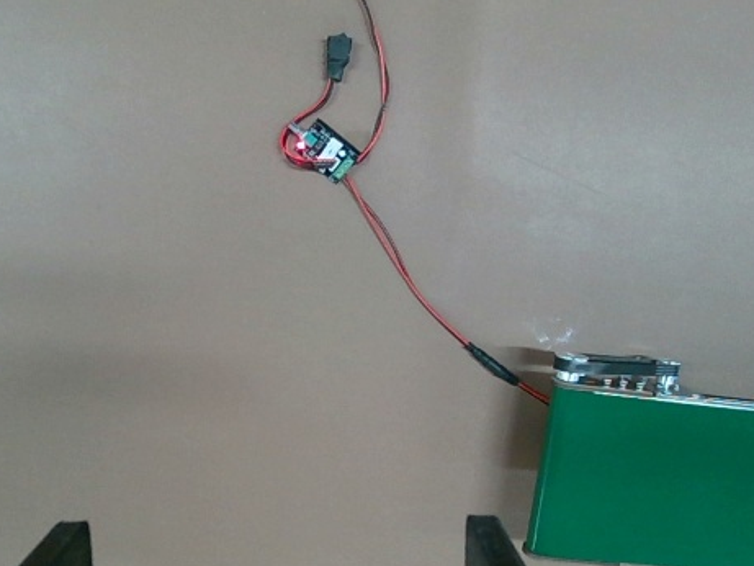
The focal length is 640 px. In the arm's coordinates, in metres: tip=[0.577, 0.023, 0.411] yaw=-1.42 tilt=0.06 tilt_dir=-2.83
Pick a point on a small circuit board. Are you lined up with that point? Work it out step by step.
Small circuit board: pixel (327, 152)
Where the gripper would land: (307, 295)
Error right in the picture ≈ 0.020 m
Error up in the picture ≈ 0.126 m
Picture right, in the arm's axes = (cos(yaw), sin(yaw)) = (cos(-1.42), sin(-1.42)) = (0.150, -0.989)
Picture up, in the arm's axes = (-sin(yaw), cos(yaw)) = (0.989, 0.150)
Move = error right * picture right + error up * picture up = 0.020 * (0.150, -0.989) + 0.126 * (0.989, 0.150) = (0.128, -0.001) m
New position = tip + move = (0.577, 0.023) + (0.128, -0.001) = (0.705, 0.022) m
Distance to move = sqrt(0.128^2 + (-0.001)^2) = 0.128 m
Lined up (within 0.02 m)? 0.128 >= 0.02, so no
